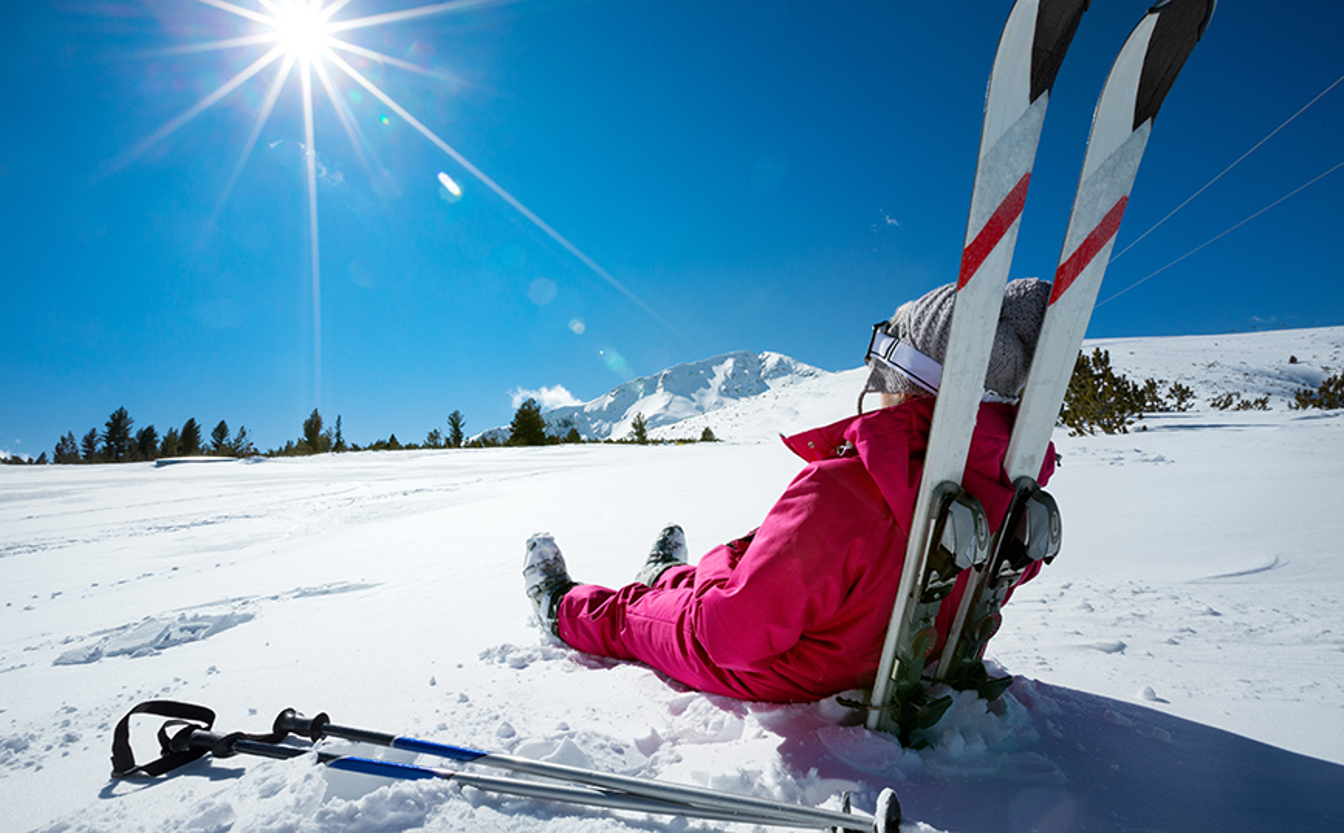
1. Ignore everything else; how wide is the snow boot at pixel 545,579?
approx. 12.1 centimeters
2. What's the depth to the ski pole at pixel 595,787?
approx. 75.4 centimeters
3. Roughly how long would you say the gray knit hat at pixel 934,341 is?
approx. 27.3 centimeters
